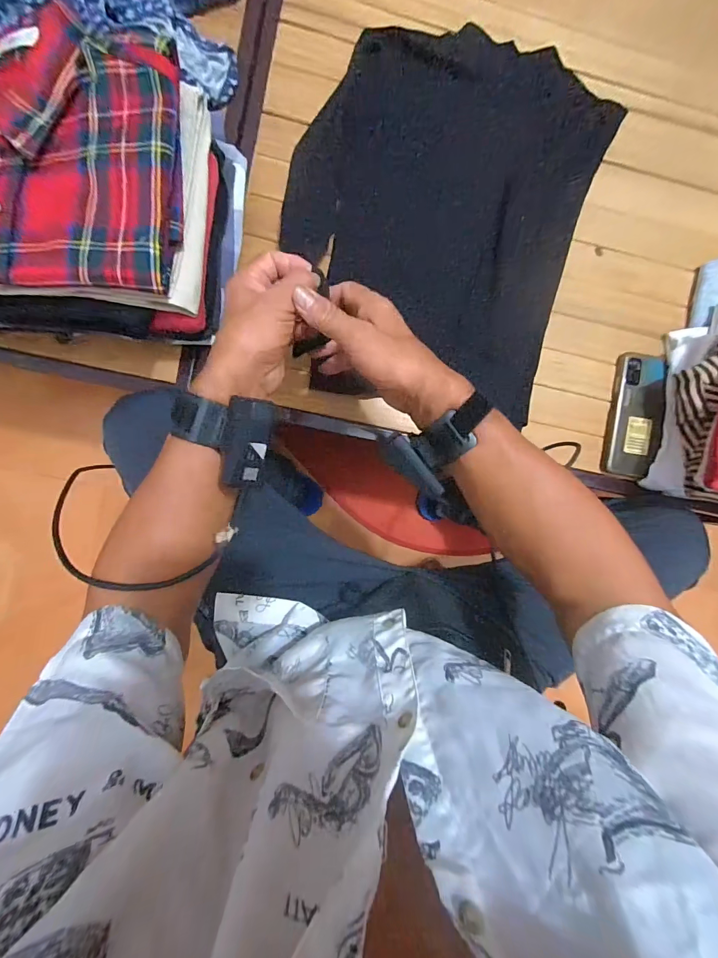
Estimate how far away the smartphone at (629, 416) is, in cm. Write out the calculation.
Edges: (647, 355), (627, 478)
True size parallel to the image plane ≈ 16.9 cm
Apparent size = √((647 − 627)² + (478 − 355)²) = 125 px
Focal length ≈ 380 px
Depth = focal length × true size ÷ apparent size = 380 × 16.9 ÷ 125 = 51.4 cm
